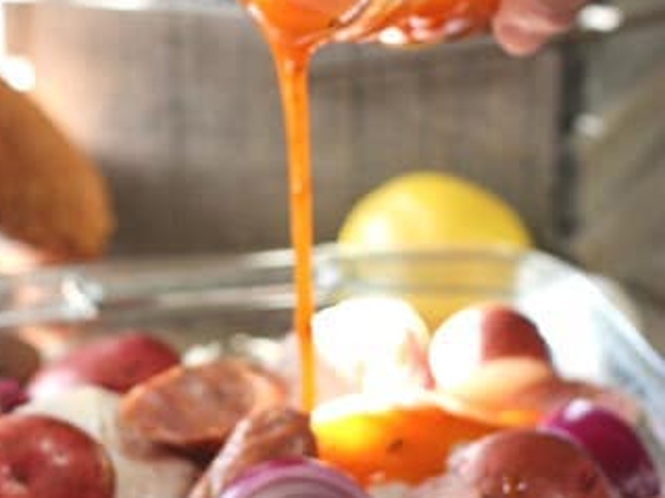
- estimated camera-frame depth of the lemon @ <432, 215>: 1.3 metres.
